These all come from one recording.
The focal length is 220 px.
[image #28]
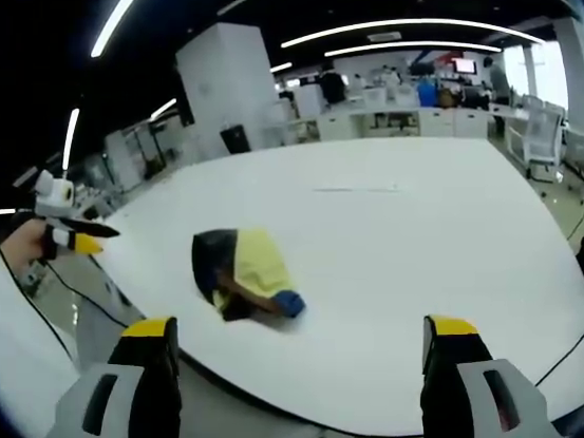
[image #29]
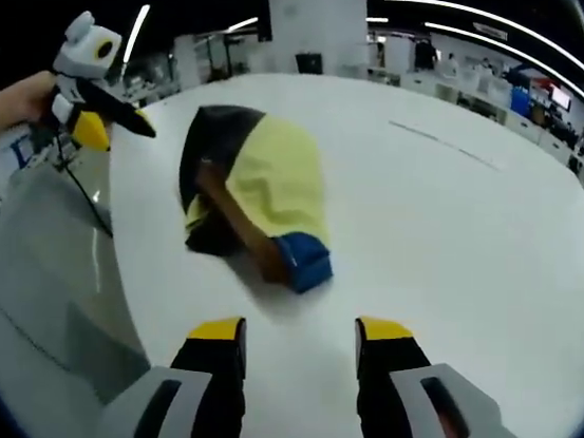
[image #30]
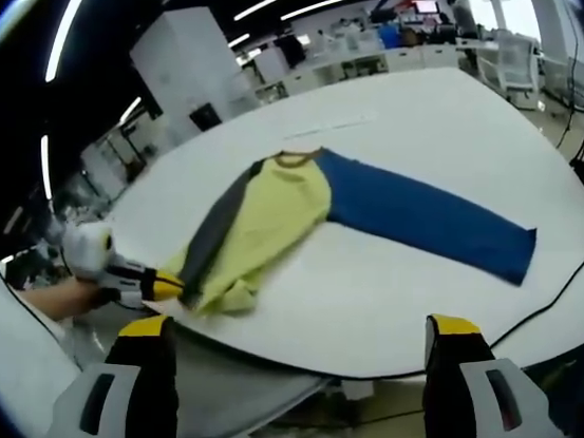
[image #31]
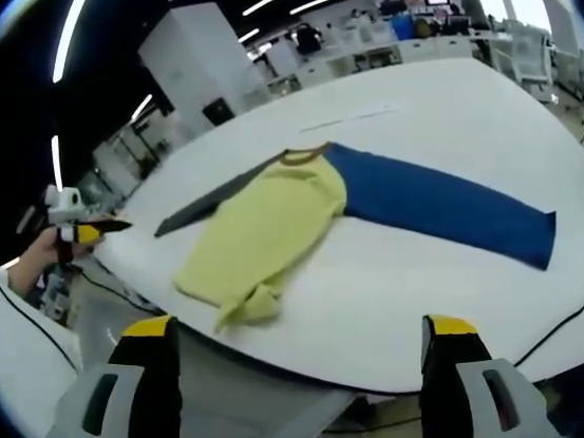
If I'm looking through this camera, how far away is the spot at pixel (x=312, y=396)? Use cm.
16.8 cm.
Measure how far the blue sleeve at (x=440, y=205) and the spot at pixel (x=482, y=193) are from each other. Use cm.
6.9 cm.
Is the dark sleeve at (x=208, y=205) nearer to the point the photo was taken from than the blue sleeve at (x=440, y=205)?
No.
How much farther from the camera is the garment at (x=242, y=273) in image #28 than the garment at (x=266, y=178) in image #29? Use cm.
16.8 cm.
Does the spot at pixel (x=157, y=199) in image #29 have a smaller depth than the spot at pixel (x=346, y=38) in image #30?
Yes.
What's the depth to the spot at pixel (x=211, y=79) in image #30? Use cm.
255.3 cm.
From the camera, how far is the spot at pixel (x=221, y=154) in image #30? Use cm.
84.8 cm.
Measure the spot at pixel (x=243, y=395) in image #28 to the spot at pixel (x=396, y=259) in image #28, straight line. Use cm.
34.0 cm.
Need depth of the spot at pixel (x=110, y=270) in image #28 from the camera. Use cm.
62.9 cm.
